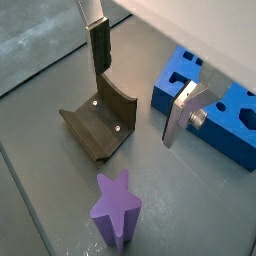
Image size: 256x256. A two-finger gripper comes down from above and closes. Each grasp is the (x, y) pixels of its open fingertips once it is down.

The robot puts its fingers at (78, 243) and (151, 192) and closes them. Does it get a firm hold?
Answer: Yes

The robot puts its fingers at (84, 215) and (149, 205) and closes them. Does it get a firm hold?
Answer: Yes

